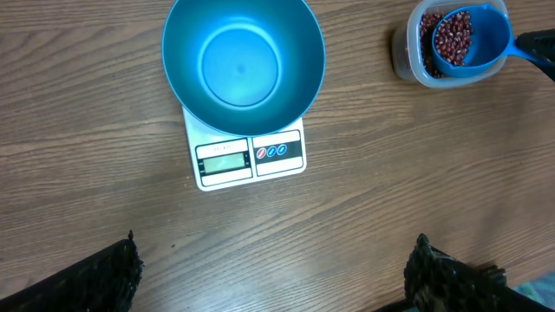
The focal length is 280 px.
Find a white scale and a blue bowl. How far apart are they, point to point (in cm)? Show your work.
White scale: pixel (236, 160), depth ≈ 37.3 cm
Blue bowl: pixel (244, 47), depth ≈ 34.6 cm
Gap across the image ≈ 14.1 cm
Depth gap = 37.3 - 34.6 = 2.7 cm
Distance = √(gap across the image² + depth gap²) = √(14.1² + 2.7²) = 14.4 cm
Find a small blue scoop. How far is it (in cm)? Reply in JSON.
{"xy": [494, 43], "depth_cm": 36.7}
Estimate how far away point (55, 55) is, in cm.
32.9
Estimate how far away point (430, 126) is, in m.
0.467
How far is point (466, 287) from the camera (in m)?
0.070
